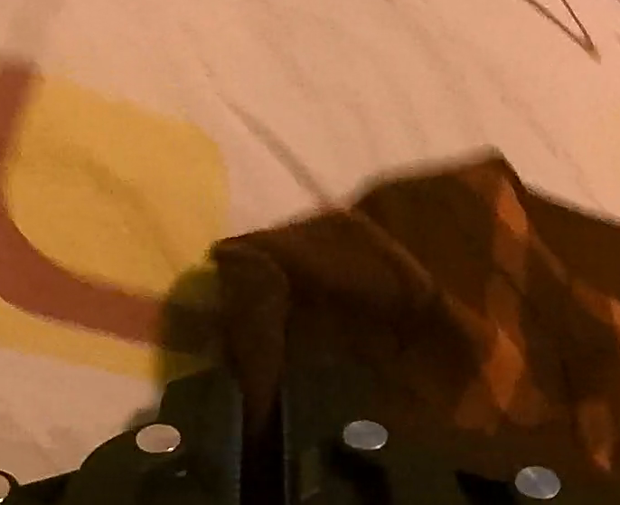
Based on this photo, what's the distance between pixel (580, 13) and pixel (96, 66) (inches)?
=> Measured point to point, pixel (580, 13) and pixel (96, 66) are 23.1 inches apart.
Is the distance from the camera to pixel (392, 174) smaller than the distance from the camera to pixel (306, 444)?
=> No.
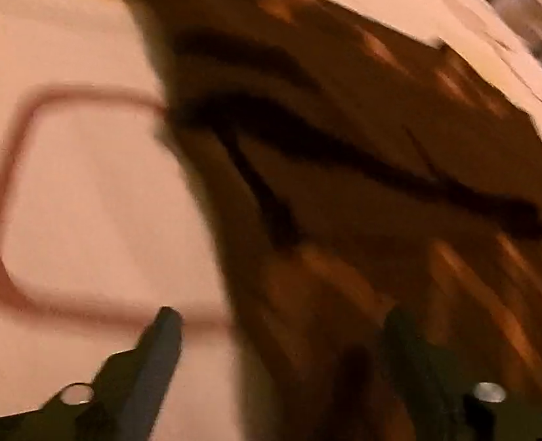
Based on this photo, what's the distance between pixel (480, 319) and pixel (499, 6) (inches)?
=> Measured point to point, pixel (480, 319) and pixel (499, 6) are 101.3 inches apart.
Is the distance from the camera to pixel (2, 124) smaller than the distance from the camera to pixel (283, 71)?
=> Yes.
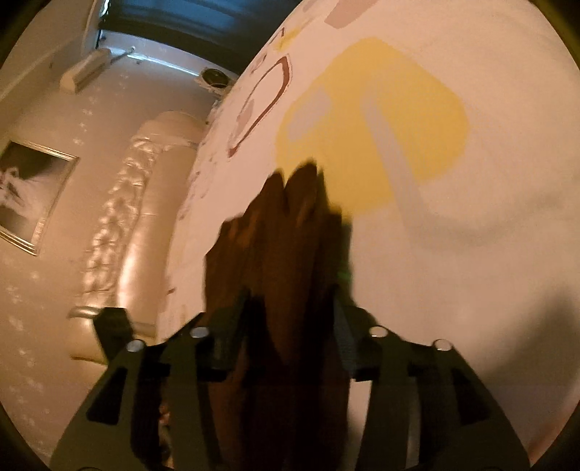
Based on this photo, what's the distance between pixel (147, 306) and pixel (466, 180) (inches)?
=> Measured point to point, pixel (147, 306) and pixel (466, 180) are 47.1 inches apart.
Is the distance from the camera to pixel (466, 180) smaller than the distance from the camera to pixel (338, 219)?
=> Yes.
